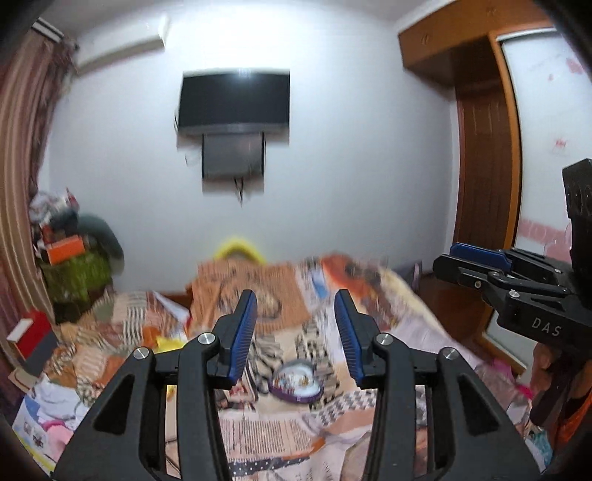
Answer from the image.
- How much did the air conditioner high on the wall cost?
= The photo can't tell us what the air conditioner cost.
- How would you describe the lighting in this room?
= Bright overall, with a pale, well-lit wall.
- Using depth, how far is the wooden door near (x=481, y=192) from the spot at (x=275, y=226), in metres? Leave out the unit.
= 1.87
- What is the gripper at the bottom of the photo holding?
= It isn't holding anything; its jaws are open and empty.
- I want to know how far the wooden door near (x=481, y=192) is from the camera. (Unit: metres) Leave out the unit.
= 1.55
